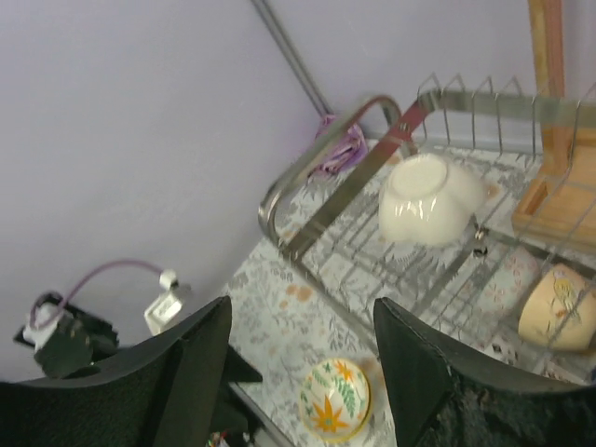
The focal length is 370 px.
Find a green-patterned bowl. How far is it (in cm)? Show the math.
Pixel: (336, 388)
Endpoints: (300, 400), (370, 400)
Span in the image = 370 - 300 = 70 px
Actual span ≈ 11.4 cm
Depth = focal length · actual span / span in the image = 370 · 11.4 / 70 = 60.3 cm
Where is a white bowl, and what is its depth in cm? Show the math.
Pixel: (429, 197)
Endpoints: (388, 177), (463, 230)
Span in the image = √((463 - 388)² + (230 - 177)²) = 92 px
Actual span ≈ 7.8 cm
Depth = focal length · actual span / span in the image = 370 · 7.8 / 92 = 31.4 cm
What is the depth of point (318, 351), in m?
0.698
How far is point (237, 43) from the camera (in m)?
0.864
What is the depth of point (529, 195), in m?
0.608
